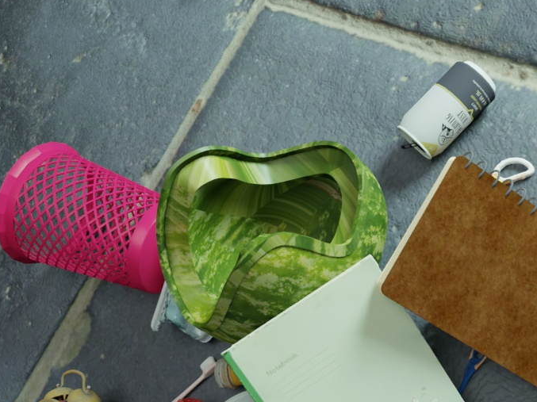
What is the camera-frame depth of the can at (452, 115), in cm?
88.9
